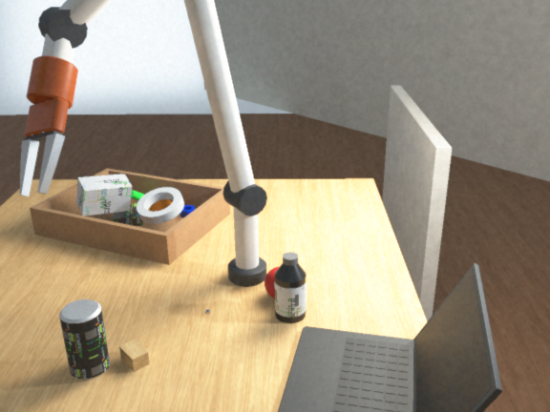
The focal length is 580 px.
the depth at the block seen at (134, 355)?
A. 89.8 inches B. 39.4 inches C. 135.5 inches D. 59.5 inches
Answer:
B
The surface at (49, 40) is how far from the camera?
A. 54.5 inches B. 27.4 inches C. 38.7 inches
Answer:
C
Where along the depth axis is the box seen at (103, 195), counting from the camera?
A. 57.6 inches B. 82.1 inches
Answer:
A
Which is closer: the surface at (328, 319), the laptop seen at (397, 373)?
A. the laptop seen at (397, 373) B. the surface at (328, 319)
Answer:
A
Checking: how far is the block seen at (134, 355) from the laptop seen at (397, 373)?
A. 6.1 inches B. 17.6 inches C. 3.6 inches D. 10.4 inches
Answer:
B
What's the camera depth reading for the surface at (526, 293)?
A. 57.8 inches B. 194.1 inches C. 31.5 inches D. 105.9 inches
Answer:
D
